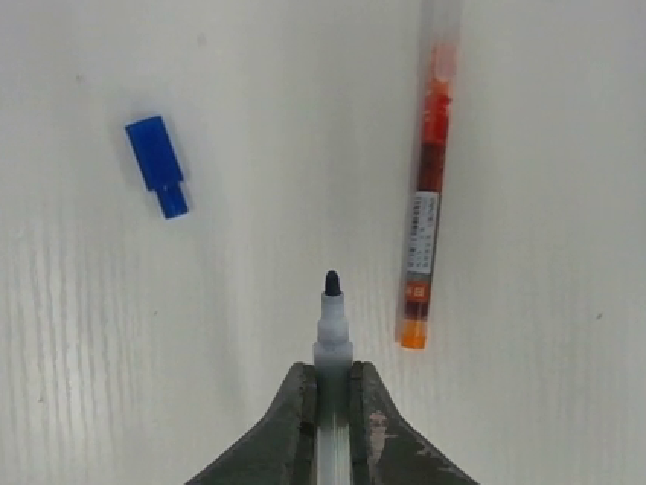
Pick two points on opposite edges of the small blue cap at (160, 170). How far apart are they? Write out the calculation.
Real span ≈ 3.3 cm
Opposite edges: (142, 120), (176, 215)
Span in pixels = √((176 − 142)² + (215 − 120)²) = 101 px
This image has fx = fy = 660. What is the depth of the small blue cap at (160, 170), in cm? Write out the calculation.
Distance = focal length × real span ÷ span in pixels = 660 × 3.3 ÷ 101 = 21.6 cm
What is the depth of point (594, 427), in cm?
27.0
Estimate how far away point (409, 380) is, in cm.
25.3
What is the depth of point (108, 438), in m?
0.233
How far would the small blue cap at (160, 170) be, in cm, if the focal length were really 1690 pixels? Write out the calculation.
Distance = focal length × real span ÷ span in pixels = 1690 × 3.3 ÷ 101 = 55.2 cm
